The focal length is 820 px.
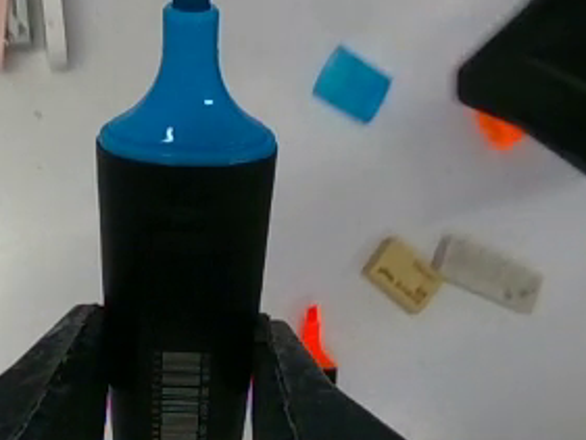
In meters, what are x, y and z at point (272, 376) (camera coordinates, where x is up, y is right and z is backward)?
(-0.021, -0.003, -0.111)

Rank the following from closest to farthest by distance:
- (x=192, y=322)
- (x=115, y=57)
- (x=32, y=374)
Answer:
(x=32, y=374) < (x=192, y=322) < (x=115, y=57)

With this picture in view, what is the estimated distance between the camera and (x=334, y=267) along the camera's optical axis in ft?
1.28

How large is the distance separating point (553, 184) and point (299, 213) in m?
0.14

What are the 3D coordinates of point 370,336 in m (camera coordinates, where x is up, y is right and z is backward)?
(-0.056, 0.036, -0.394)

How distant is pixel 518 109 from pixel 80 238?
191mm

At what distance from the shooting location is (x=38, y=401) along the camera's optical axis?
0.314 feet

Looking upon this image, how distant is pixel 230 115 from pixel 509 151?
0.33 m

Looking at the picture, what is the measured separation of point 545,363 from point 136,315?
1.092ft

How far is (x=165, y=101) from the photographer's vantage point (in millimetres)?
119

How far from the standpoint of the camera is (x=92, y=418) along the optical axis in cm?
11.7

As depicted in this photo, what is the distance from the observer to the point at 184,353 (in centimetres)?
13.6

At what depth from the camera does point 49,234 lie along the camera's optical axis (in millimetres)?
349

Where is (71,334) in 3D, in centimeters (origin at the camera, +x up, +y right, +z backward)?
(-1.8, -3.5, -12.6)

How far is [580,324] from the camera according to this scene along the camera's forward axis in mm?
432

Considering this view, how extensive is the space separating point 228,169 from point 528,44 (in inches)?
6.39

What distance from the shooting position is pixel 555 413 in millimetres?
424

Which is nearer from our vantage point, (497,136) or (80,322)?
(80,322)

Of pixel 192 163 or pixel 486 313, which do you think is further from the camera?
pixel 486 313

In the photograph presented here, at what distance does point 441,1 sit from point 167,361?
1.069ft

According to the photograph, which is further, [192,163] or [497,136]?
[497,136]

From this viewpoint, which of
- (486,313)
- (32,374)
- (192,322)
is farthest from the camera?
(486,313)

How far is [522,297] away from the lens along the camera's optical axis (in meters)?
0.41
